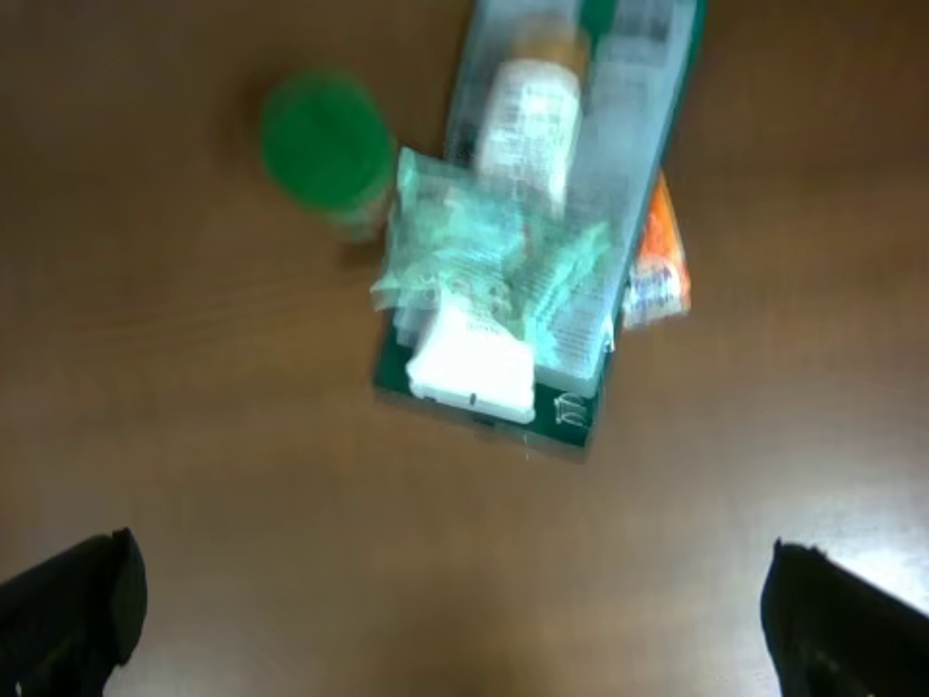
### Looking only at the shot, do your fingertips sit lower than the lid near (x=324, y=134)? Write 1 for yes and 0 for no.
1.

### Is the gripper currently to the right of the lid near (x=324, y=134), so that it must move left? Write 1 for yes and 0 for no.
1

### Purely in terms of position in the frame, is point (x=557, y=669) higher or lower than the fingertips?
Point (x=557, y=669) is lower in the frame.

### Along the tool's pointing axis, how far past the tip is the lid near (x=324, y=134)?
The axial distance from the jaws to the lid near (x=324, y=134) is 27.0 centimeters.

